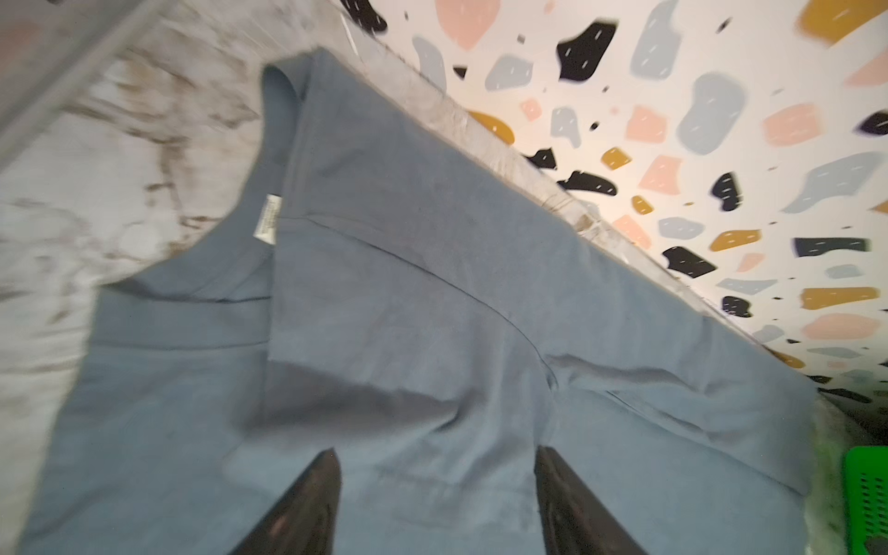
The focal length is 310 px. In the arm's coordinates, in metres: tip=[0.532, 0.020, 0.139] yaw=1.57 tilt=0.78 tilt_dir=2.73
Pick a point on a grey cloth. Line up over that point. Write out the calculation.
Grey cloth: at (433, 336)
Spot straight below the gripper: (367, 418)
Gap right in the image ≈ 0.043 m
Gap up in the image ≈ 0.049 m
Image right, in the arm's axes = (cos(yaw), sin(yaw)) = (cos(1.57), sin(1.57)) = (0.001, 1.000)
Image up, in the arm's axes = (-sin(yaw), cos(yaw)) = (-1.000, 0.001)
Move = gap right × image right + gap up × image up = 0.043 × (0.001, 1.000) + 0.049 × (-1.000, 0.001) = (-0.049, 0.043) m
Goal = tip + move = (0.532, 0.020) + (-0.049, 0.043) = (0.483, 0.063) m
Distance to move = √((-0.049)² + 0.043²) = 0.065 m
Lined up to begin with (within 0.02 m)? 0.065 ≥ 0.02, so no
